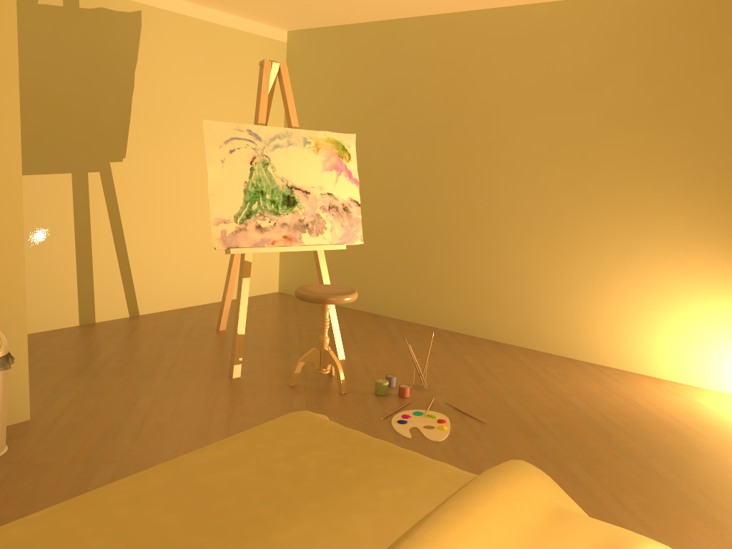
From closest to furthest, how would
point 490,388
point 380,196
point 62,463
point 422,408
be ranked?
1. point 62,463
2. point 422,408
3. point 490,388
4. point 380,196

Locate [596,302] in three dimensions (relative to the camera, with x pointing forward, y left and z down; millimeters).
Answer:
(4281, -1557, 186)

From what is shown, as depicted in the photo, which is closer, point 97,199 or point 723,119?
point 723,119

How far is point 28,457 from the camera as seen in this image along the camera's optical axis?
2557mm

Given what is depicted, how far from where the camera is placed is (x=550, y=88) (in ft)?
14.2

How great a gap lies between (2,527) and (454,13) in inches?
173

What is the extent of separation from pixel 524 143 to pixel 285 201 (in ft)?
5.92

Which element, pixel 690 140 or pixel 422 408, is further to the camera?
pixel 690 140

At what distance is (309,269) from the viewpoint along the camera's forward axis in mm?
5839

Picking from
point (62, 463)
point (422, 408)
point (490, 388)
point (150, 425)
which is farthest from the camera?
point (490, 388)

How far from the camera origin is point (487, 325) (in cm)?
480

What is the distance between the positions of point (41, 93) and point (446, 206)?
115 inches

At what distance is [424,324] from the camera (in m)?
5.14

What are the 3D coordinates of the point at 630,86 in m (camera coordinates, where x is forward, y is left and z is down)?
(4.02, -1.68, -1.19)

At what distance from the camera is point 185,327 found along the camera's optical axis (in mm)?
4658

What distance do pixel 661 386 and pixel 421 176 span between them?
2299 millimetres

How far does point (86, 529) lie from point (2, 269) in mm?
1753

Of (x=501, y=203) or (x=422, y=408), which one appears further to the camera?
(x=501, y=203)

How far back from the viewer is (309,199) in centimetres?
390

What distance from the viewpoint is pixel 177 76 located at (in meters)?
4.88

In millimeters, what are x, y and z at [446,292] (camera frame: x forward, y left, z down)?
(4981, -632, 143)

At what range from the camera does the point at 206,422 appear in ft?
9.85

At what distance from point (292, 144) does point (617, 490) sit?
256cm
